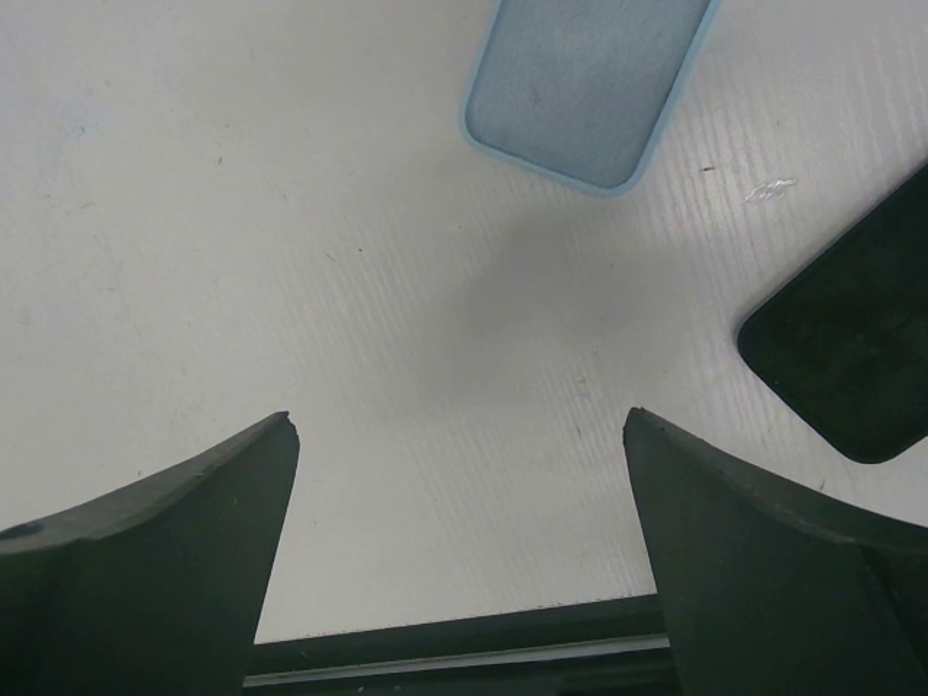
Query: how far do the fingers have to go forward to get to the light blue case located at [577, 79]
Result: 13.4 cm.
Query: How big is the gap between the gripper tips and the black phone?
Result: 15.9 cm.
Query: Camera view: the light blue case left or right of the gripper?
Result: Right.
